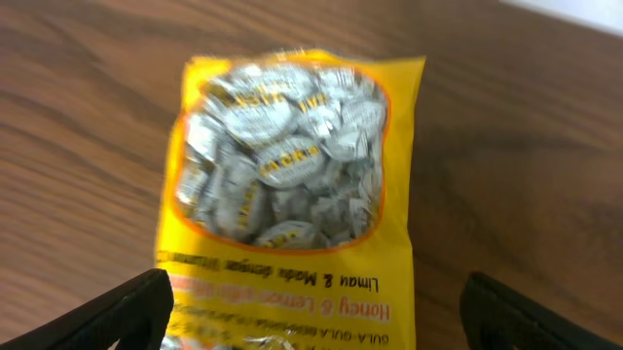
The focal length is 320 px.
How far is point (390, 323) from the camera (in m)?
0.104
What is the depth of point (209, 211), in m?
0.115
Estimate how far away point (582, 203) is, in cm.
14.3
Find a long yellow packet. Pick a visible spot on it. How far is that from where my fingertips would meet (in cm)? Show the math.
Where the fingertips would meet: at (310, 287), depth ≈ 9.5 cm
Long yellow packet: at (284, 256), depth ≈ 10.9 cm
Ahead = object depth - fingertip depth = 10.9 - 9.5 = 1.4 cm
Right of the fingertips ≈ -0.9 cm
Down from the fingertips ≈ -0.6 cm
Total distance = √(ahead² + right² + down²) = √(1.4² + (-0.9)² + (-0.6)²) = 1.8 cm
